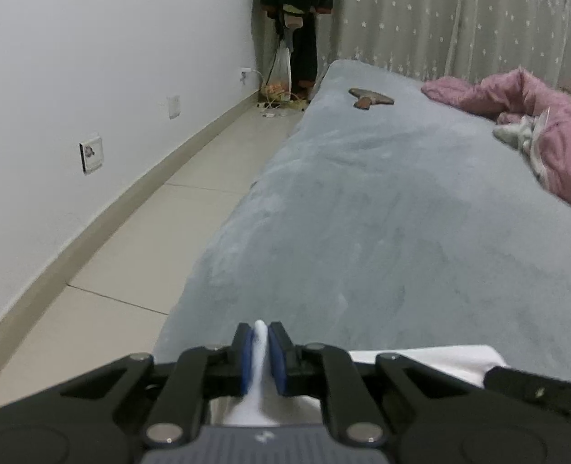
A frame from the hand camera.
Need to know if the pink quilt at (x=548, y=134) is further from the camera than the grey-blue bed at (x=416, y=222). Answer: yes
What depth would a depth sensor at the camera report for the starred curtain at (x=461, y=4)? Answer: 173.4 cm
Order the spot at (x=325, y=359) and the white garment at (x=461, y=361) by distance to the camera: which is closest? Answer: the spot at (x=325, y=359)
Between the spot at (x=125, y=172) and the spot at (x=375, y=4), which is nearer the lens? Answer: the spot at (x=125, y=172)
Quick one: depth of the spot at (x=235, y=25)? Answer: 167.9 cm
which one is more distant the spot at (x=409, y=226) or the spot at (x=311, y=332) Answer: the spot at (x=409, y=226)
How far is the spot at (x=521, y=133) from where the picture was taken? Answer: 70.0 cm
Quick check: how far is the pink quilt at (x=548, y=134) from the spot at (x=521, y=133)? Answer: 15.9 cm
